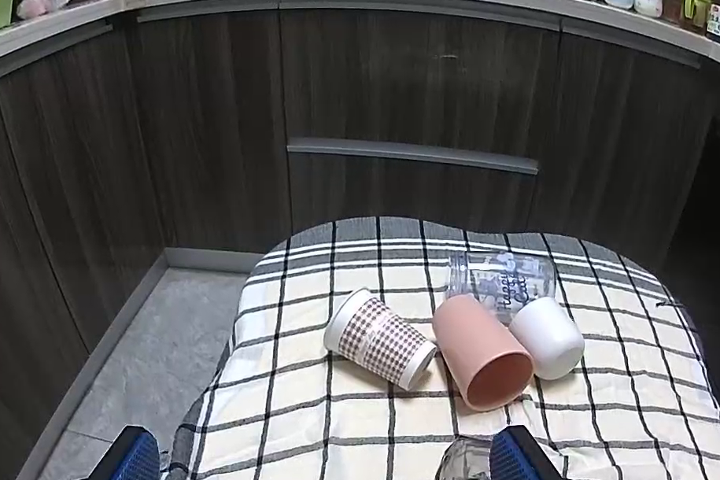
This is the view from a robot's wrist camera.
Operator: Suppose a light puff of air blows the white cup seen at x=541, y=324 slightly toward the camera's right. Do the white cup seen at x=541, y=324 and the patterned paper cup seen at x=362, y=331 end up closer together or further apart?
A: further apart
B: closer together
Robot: A
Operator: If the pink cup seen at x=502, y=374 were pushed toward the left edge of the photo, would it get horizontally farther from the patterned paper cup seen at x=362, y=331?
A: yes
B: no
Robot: B
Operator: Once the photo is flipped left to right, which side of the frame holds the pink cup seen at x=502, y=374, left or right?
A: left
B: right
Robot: A
